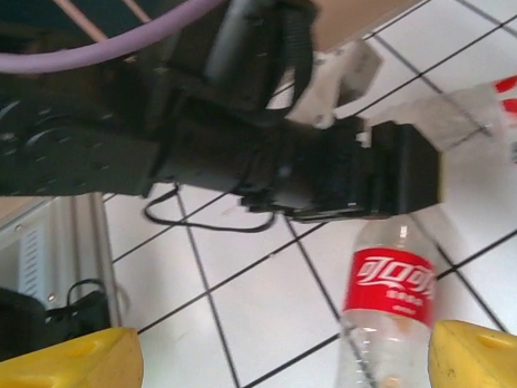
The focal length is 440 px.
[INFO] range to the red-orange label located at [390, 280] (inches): 11.7
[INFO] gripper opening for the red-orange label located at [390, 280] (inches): 2.3
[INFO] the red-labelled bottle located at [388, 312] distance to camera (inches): 11.4
